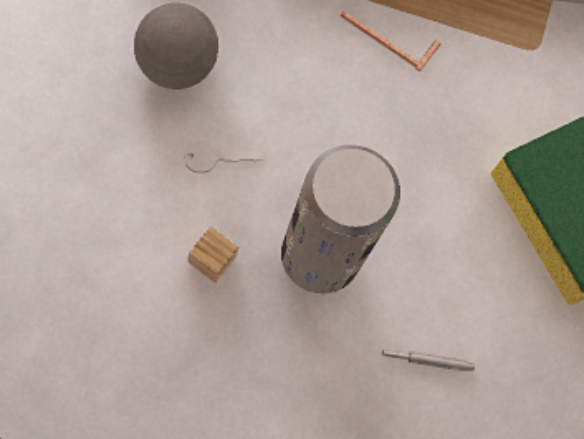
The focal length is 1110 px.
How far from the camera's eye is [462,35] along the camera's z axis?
2.617ft

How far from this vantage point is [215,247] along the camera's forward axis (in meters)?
0.70

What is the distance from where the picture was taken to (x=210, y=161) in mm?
743

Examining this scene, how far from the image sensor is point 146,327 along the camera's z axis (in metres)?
0.71
